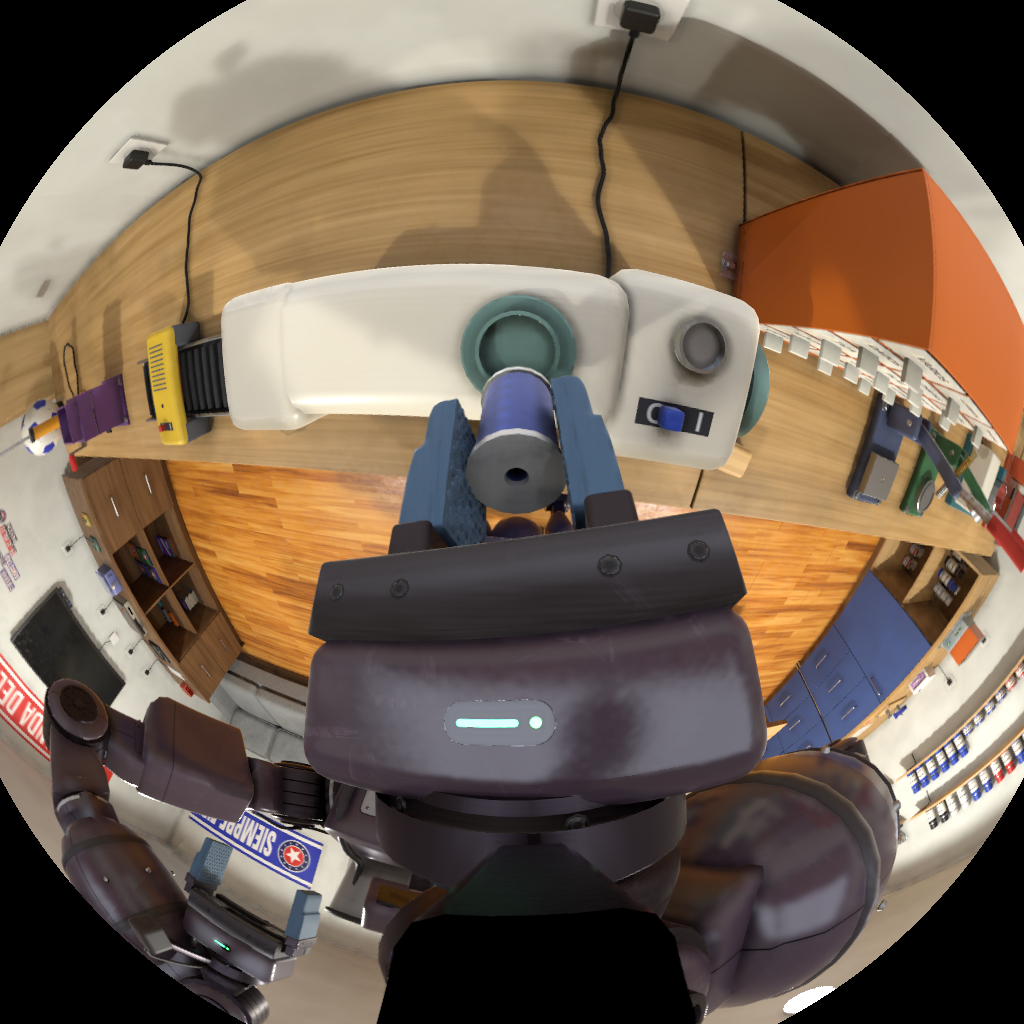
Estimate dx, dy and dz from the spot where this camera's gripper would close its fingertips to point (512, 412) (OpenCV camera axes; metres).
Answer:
(-0.001, -0.001, -0.015)

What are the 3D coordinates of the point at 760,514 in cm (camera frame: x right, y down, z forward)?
(42.3, 0.4, 48.7)

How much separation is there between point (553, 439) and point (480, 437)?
24 mm

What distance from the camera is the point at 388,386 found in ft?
0.590

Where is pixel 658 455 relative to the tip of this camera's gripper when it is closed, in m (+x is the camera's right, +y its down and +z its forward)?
(0.089, -0.003, 0.073)

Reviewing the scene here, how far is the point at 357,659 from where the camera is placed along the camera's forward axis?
6.2cm

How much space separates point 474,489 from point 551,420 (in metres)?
0.037

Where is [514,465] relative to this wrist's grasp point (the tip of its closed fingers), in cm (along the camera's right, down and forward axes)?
(0.0, 1.7, -2.0)

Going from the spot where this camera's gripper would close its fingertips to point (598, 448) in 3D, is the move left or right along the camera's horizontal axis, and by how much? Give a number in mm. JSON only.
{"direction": "right", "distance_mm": 21}

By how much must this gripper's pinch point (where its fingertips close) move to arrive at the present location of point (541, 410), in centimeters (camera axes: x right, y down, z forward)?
(0.9, -0.4, -0.9)

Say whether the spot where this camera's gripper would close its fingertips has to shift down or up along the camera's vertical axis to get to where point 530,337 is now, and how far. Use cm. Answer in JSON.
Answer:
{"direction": "up", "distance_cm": 5.5}

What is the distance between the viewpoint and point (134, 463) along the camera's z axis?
1.208 m

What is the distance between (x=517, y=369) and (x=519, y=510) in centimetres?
6.1

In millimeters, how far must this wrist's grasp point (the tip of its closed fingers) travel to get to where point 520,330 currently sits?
66

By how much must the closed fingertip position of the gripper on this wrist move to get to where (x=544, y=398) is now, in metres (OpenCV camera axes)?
(0.011, -0.012, 0.002)

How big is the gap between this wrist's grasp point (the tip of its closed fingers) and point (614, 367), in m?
0.082

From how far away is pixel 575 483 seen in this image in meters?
0.083

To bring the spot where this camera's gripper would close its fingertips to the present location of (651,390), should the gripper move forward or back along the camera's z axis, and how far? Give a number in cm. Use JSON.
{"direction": "forward", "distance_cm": 5.1}

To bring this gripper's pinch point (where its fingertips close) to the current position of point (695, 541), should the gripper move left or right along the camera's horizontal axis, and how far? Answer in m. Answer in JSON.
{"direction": "right", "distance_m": 0.034}

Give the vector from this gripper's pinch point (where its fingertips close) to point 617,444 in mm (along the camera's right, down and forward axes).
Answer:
(62, -8, 71)
